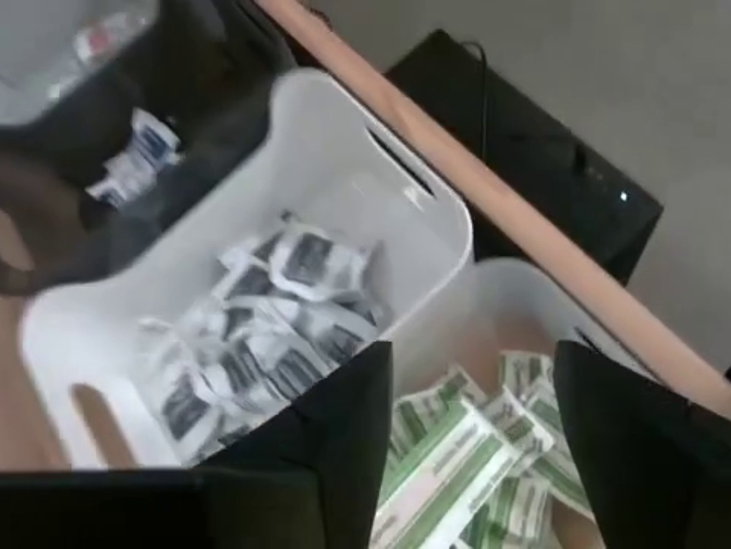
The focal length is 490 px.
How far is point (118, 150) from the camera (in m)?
0.352
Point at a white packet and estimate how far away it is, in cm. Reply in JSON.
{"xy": [443, 481], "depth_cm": 19.7}
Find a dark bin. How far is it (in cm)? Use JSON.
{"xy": [192, 73], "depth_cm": 35.2}
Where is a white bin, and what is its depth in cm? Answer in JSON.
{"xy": [325, 173], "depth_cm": 29.9}
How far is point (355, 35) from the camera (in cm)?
147.5
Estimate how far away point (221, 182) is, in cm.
26.2
